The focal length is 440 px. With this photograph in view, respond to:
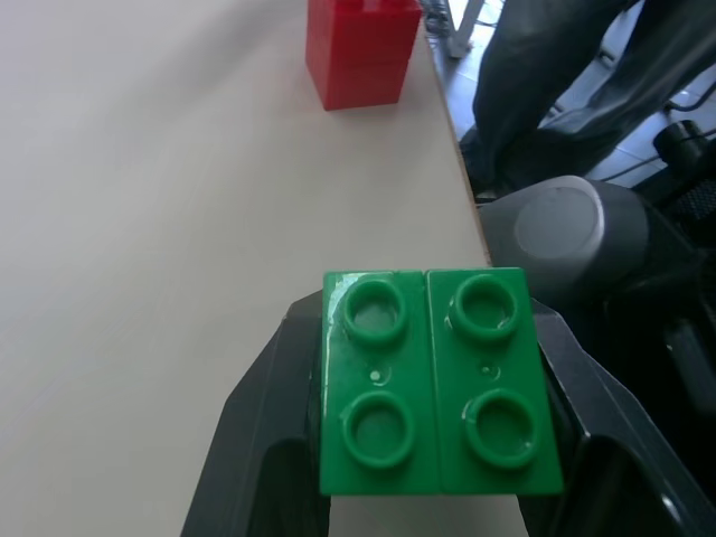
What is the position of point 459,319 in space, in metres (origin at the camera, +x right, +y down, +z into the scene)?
(0.015, 0.007, 0.066)

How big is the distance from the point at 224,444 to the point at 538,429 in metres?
0.04

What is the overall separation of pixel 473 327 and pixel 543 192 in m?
0.29

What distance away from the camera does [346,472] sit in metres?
0.06

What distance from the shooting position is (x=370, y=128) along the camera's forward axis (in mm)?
170

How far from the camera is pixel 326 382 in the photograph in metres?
0.07

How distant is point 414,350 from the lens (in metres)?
0.07

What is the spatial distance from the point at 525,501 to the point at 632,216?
275mm

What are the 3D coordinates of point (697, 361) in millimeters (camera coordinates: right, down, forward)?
(183, 49, 234)

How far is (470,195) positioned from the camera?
160mm

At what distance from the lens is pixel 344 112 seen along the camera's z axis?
17.2 cm

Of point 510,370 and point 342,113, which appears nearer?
point 510,370

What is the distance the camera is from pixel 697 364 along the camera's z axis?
234mm

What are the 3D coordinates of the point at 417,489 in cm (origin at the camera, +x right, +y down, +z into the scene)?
(0.8, 3.0, 6.1)

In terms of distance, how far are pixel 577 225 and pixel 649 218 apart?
0.163 ft

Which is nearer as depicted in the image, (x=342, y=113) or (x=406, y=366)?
(x=406, y=366)

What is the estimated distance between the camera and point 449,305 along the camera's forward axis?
0.229 feet

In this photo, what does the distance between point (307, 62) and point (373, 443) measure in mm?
162

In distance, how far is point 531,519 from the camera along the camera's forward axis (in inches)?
2.97

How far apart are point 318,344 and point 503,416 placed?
0.03m
